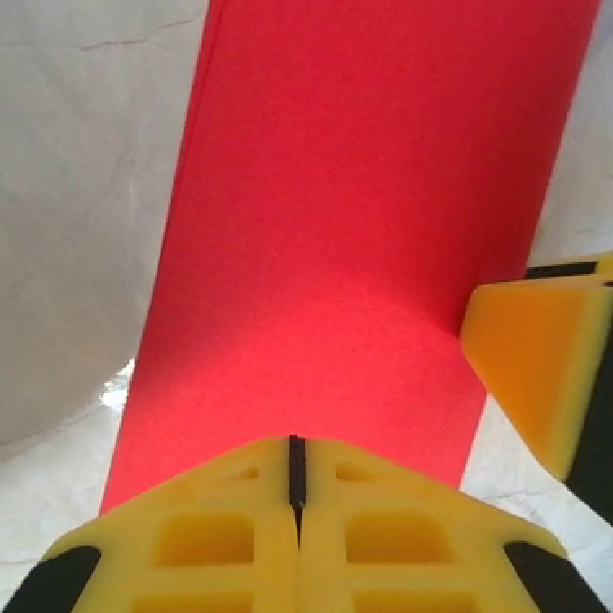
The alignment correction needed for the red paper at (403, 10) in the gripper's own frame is 1.9 cm right and 5.8 cm up.
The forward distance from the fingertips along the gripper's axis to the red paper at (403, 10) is 5.4 cm.
